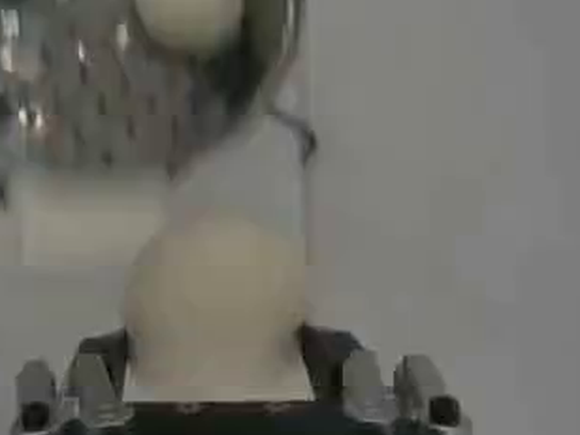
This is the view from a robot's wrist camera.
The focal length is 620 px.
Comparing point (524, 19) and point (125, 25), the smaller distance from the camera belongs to point (125, 25).
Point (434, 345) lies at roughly 496 millimetres from the camera.
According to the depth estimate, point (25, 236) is 280 millimetres from the camera.
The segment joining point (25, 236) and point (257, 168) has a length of 348 millimetres.
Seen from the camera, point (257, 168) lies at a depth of 611 millimetres.
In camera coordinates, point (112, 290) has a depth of 496 millimetres.
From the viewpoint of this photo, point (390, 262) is 542 millimetres away.
